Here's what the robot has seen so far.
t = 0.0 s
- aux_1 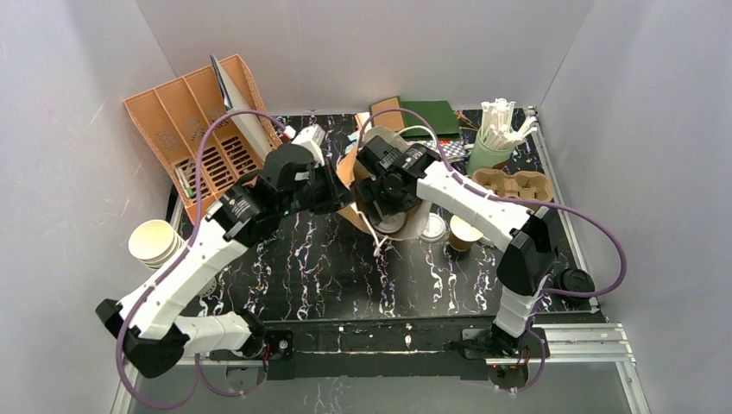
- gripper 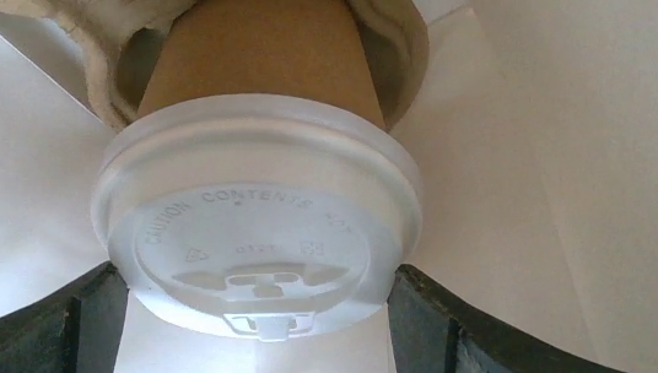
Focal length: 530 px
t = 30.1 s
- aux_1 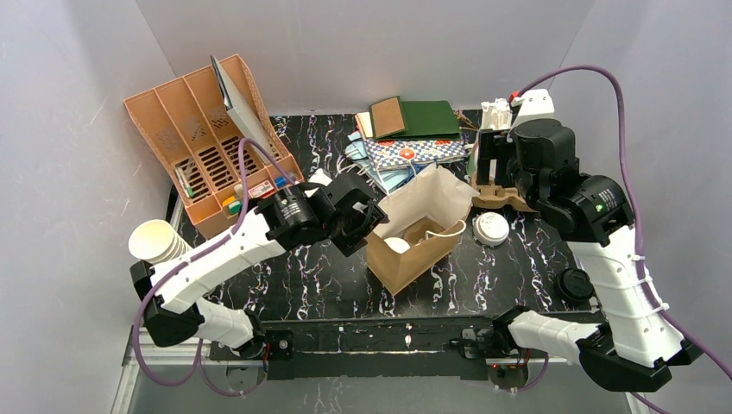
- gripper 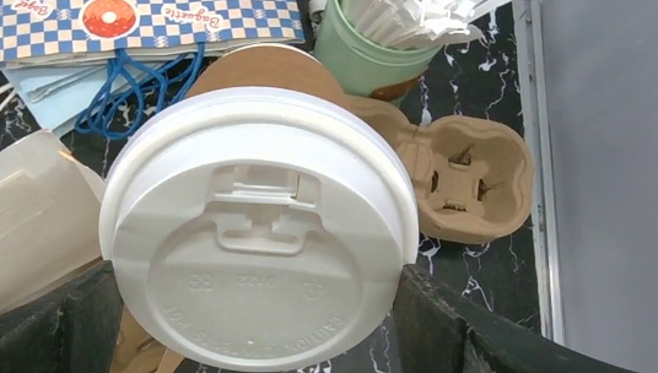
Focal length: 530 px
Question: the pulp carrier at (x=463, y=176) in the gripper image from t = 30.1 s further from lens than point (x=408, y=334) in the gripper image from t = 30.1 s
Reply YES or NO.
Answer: YES

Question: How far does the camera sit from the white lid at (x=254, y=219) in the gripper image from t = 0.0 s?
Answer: 116 millimetres

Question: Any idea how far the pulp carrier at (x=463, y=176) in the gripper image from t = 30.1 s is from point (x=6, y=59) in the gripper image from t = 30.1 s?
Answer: 424 millimetres

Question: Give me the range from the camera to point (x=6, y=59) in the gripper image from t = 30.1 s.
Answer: 437 millimetres

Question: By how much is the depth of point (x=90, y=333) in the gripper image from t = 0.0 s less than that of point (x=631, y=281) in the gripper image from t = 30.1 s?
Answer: 384 millimetres

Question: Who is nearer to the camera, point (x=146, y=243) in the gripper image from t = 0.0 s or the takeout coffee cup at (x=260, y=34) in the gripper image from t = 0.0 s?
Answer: point (x=146, y=243) in the gripper image from t = 0.0 s

